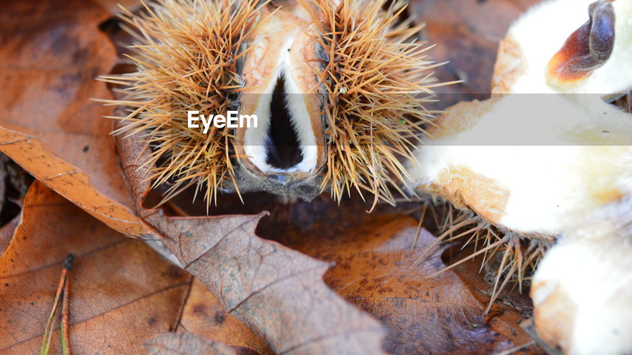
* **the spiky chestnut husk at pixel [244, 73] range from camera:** 12.7 cm
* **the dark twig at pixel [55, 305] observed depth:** 12.5 cm
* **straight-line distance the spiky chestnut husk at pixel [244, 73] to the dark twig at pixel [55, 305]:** 5.6 cm
